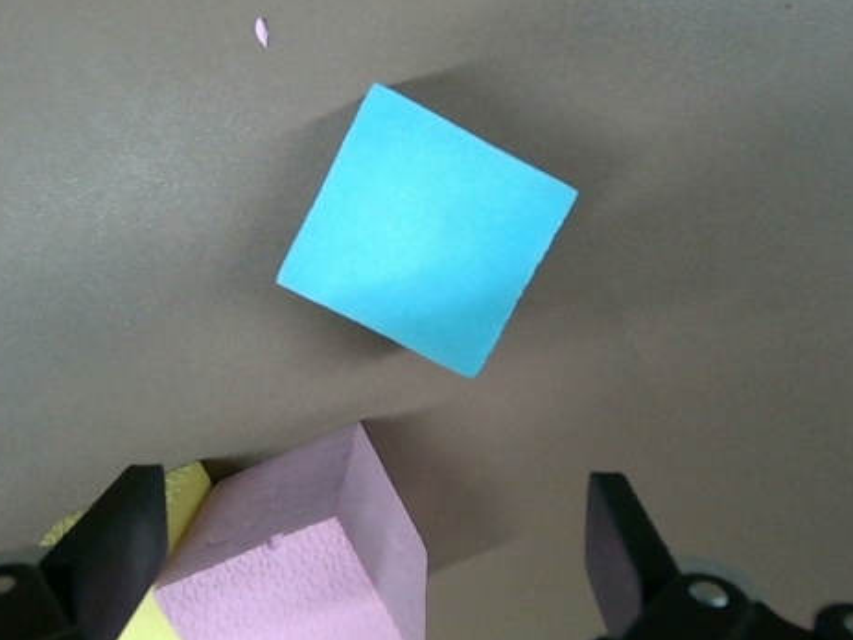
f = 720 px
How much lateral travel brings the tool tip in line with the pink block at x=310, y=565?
2.2 centimetres to the left.
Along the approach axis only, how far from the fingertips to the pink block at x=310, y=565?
Approx. 3.6 centimetres.
